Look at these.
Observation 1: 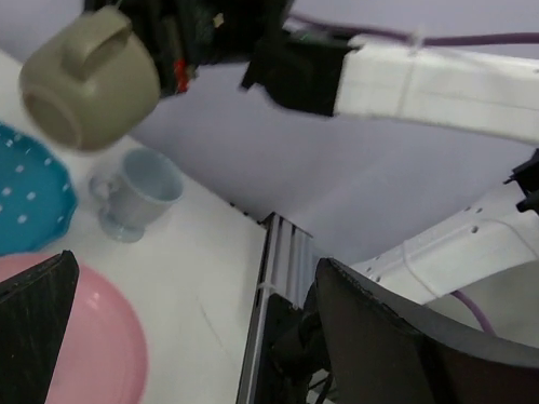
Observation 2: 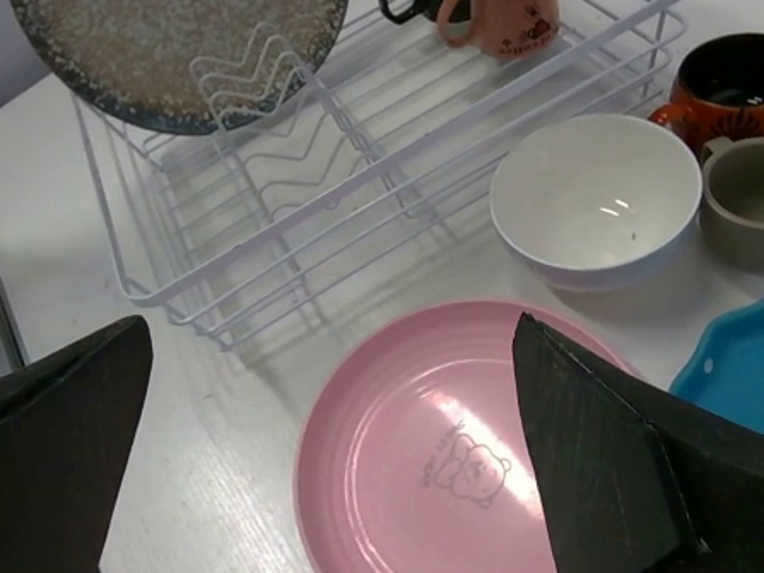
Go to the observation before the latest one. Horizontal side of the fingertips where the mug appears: left
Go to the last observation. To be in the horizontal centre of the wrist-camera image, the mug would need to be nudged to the left.
